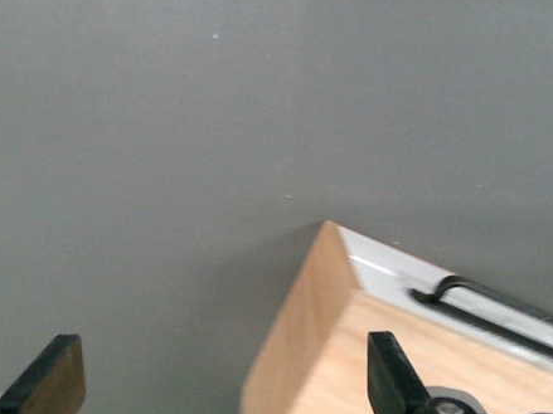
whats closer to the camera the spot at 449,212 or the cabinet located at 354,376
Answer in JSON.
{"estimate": "cabinet located at 354,376"}

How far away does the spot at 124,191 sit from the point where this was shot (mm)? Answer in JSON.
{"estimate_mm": 592}

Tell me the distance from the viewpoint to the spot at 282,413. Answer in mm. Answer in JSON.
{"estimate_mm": 452}

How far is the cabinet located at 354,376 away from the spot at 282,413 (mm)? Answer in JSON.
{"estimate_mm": 81}

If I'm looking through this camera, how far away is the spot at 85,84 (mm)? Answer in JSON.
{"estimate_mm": 557}

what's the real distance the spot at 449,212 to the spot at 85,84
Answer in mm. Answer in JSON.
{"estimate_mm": 462}

